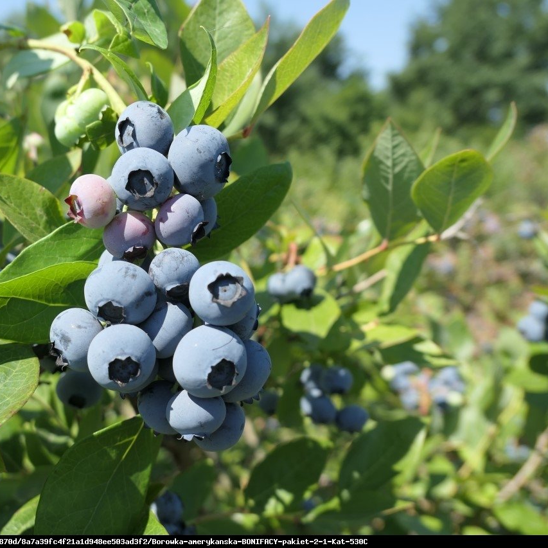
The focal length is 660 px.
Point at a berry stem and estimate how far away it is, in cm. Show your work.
Pixel: (83, 67)
Edges: (30, 38), (125, 103)
Apparent size = √((125 − 30)² + (103 − 38)²) = 115 px
Actual size ≈ 3.1 cm
Depth = focal length × actual size ÷ apparent size = 660 × 3.1 ÷ 115 = 17.8 cm
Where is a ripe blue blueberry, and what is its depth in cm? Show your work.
Pixel: (209, 361)
Edges: (175, 377), (243, 345)
Apparent size = √((243 − 175)² + (377 − 345)²) = 75 px
Actual size ≈ 1.5 cm
Depth = focal length × actual size ÷ apparent size = 660 × 1.5 ÷ 75 = 13.2 cm
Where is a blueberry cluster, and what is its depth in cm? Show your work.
Pixel: (160, 289)
Edges: (143, 101), (178, 434)
Apparent size = √((178 − 143)² + (434 − 101)²) = 335 px
Actual size ≈ 7.1 cm
Depth = focal length × actual size ÷ apparent size = 660 × 7.1 ÷ 335 = 14.0 cm
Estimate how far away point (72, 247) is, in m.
0.153
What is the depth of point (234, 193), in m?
0.166
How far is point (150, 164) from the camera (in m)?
0.138
